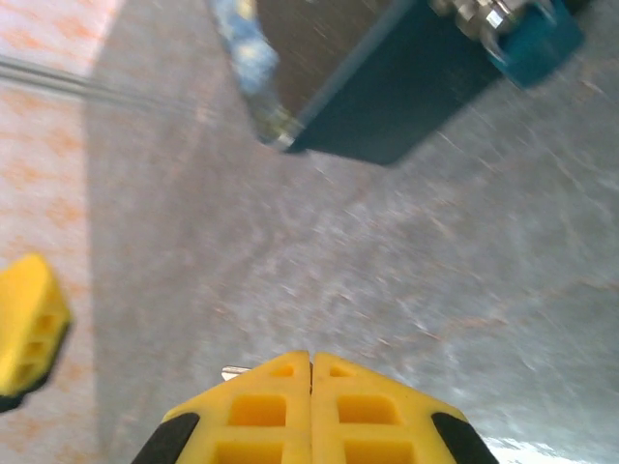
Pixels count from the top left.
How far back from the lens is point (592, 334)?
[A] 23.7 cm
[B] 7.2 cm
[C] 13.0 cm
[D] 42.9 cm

C

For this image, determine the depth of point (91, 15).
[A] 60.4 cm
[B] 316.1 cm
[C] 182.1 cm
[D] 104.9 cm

A

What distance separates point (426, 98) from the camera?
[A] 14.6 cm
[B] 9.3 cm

A

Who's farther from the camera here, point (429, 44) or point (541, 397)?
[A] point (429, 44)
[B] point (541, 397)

B

